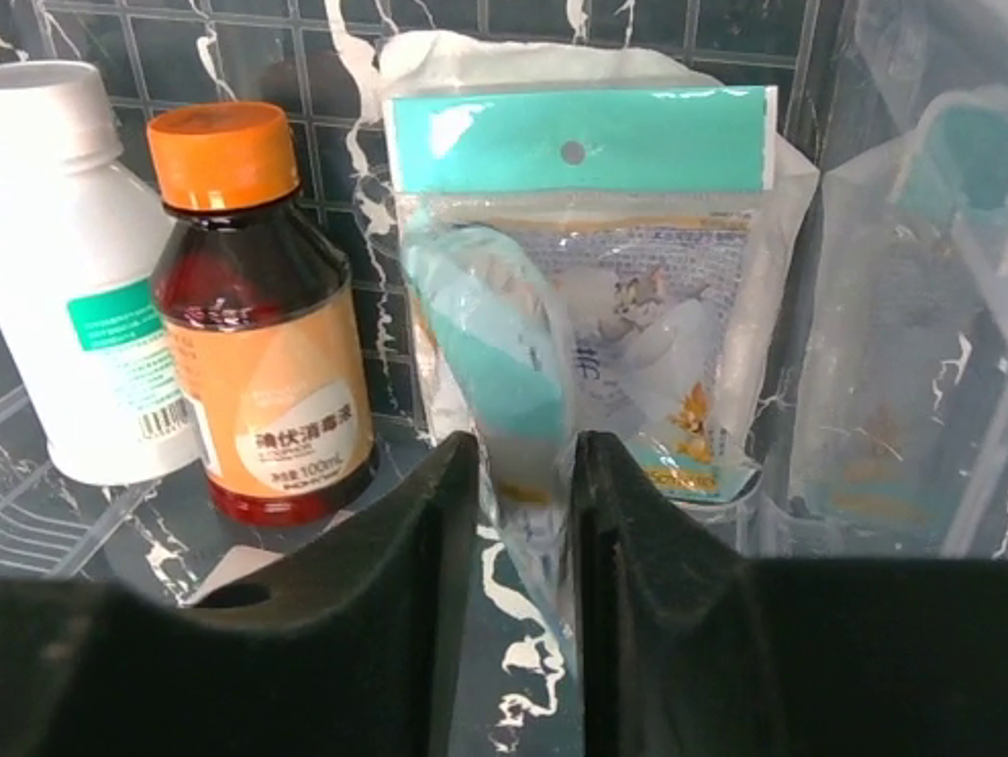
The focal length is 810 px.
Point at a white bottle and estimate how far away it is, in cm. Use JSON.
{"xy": [58, 286], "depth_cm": 17.9}
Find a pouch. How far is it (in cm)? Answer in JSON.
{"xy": [578, 143], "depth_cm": 15.8}
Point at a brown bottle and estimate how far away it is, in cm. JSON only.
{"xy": [252, 327], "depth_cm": 17.5}
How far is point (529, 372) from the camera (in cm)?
14.1
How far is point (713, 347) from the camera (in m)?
0.178
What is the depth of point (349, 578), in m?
0.078
